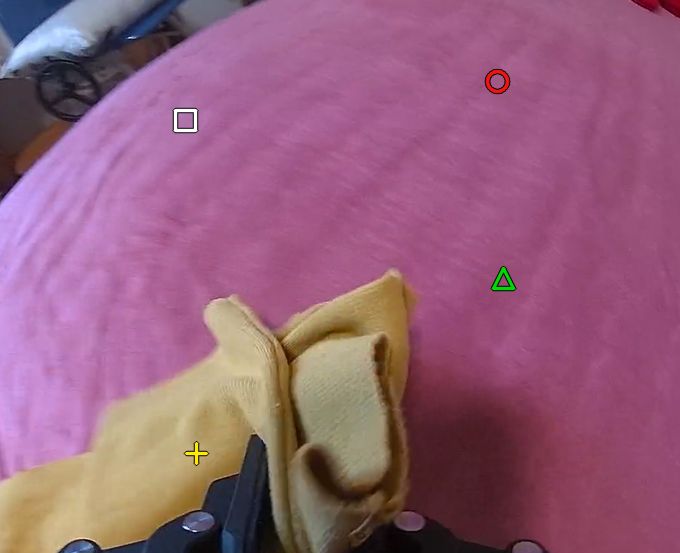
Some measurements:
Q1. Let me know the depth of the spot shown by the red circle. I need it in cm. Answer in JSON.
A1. {"answer_cm": 25.3}

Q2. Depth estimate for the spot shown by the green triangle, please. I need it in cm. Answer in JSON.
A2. {"answer_cm": 16.8}

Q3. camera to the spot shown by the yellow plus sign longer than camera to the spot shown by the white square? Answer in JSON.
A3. {"answer": false}

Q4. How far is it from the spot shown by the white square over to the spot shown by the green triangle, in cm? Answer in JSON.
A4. {"answer_cm": 26.1}

